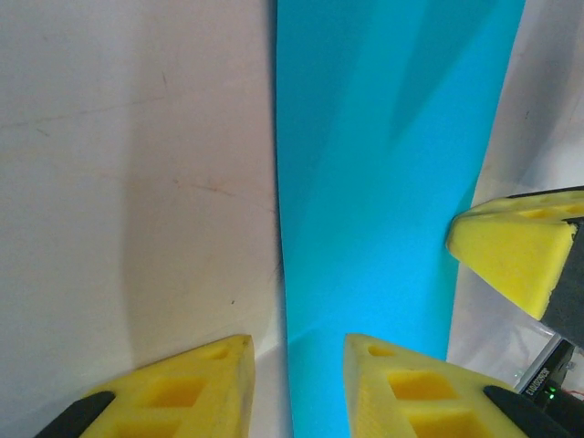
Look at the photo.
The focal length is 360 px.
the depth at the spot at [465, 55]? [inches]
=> around 4.5 inches
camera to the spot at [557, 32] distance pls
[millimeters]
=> around 155 millimeters
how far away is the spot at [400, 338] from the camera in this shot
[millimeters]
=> around 146 millimeters
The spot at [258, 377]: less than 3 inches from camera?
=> no
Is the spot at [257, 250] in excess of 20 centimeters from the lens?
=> no
